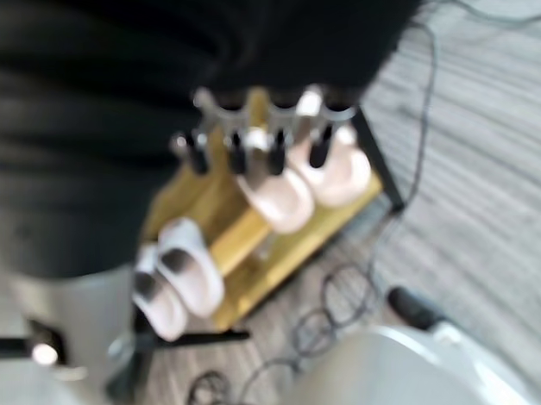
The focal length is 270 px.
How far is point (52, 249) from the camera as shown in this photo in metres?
0.070

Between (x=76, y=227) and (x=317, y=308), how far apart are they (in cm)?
71.0

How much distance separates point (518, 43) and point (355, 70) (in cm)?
91.2

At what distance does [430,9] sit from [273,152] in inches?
40.97

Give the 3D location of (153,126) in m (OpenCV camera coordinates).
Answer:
(-0.026, -0.017, 0.060)

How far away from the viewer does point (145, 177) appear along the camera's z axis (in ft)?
0.222

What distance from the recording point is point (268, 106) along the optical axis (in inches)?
4.75

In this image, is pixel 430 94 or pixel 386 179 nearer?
pixel 386 179

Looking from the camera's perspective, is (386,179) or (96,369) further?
(386,179)

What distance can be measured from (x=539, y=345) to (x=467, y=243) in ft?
0.682

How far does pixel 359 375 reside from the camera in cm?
20.1

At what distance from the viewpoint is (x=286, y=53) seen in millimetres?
71

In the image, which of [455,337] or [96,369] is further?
[455,337]

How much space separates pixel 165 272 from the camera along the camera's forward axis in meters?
0.527

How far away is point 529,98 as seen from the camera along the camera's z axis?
639 millimetres

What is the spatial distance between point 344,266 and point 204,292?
15.18 inches

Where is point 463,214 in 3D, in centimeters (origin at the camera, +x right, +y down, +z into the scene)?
(42.3, 2.7, 62.1)

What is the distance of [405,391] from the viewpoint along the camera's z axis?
0.602 ft

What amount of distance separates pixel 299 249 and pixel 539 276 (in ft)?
1.482

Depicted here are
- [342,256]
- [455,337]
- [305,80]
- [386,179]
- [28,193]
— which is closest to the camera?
[28,193]

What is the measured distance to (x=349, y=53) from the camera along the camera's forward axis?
7.5 cm

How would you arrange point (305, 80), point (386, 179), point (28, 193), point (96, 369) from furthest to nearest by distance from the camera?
point (386, 179) → point (96, 369) → point (305, 80) → point (28, 193)

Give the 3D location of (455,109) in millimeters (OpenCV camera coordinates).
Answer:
(461, -233, 719)
